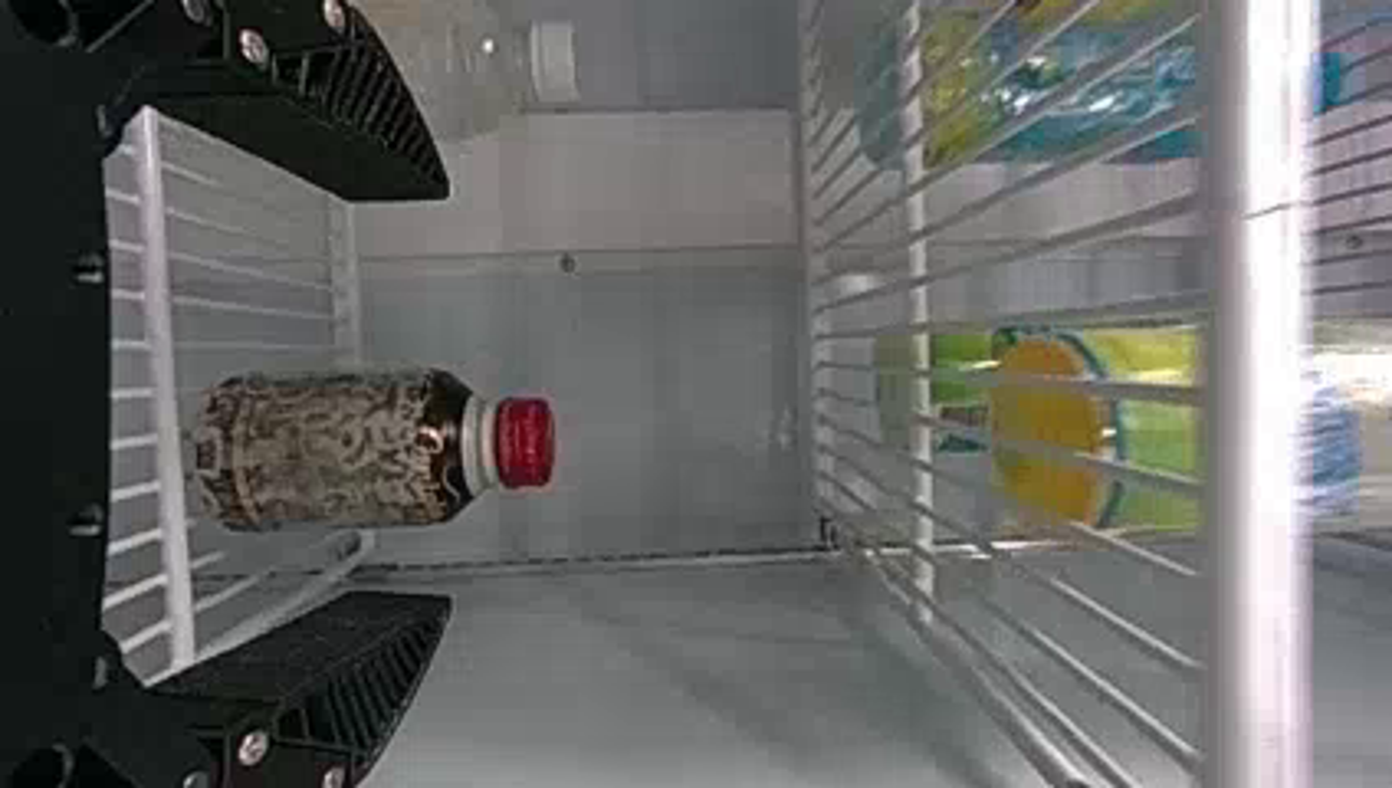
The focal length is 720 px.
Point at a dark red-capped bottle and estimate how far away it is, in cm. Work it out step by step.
Location: (329, 451)
Edge pixels: (195, 453), (553, 445)
Size in the image = sqrt((553 - 195)^2 + (453 - 445)^2) = 358 px
Real size: about 13.2 cm
Depth = focal length * real size / size in the image = 720 * 13.2 / 358 = 26.5 cm
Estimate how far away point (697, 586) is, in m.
0.379
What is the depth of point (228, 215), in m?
0.380
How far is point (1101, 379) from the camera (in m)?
0.161
